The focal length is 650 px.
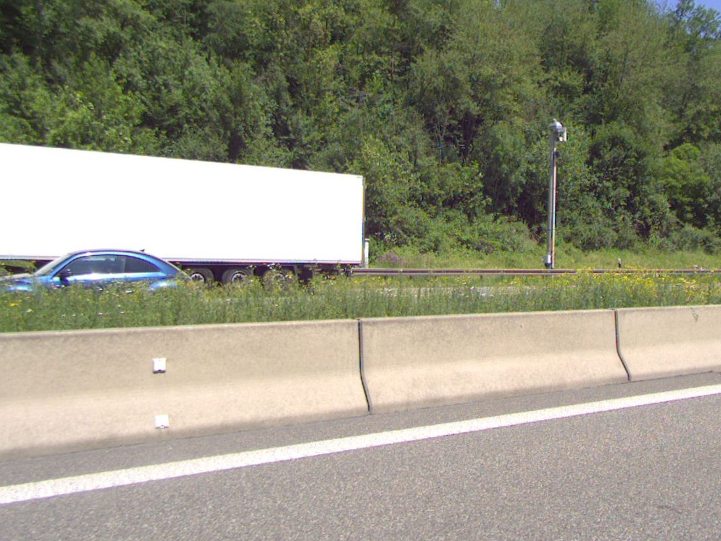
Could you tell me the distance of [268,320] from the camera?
590cm

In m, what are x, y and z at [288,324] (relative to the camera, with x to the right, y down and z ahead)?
(-0.63, 0.46, 5.78)

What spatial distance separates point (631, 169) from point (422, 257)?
83.6ft

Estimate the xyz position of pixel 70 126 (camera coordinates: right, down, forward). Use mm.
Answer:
(-14299, -6832, 32584)

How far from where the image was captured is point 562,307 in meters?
7.94

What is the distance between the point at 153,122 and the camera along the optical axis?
35.0 metres

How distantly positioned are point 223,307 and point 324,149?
32884mm

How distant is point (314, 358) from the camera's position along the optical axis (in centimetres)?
587

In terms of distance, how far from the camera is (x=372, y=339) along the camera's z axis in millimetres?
6101

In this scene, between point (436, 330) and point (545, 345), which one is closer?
point (436, 330)

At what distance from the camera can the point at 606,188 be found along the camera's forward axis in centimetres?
4689

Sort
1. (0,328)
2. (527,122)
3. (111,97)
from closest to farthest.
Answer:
(0,328) < (111,97) < (527,122)

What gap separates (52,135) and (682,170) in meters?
47.0

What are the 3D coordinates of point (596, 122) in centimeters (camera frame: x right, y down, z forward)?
(2145, -1290, 5749)

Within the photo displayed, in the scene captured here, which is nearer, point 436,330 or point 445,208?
point 436,330

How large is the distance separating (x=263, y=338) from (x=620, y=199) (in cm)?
4499

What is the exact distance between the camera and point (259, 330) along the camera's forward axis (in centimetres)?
566

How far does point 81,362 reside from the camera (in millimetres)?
4996

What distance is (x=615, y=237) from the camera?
1844 inches

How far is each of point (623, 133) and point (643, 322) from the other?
44.4 m

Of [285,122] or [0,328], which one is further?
[285,122]

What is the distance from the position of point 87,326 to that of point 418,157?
3581cm

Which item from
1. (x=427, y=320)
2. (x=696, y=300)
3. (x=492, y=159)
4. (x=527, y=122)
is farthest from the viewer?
(x=527, y=122)
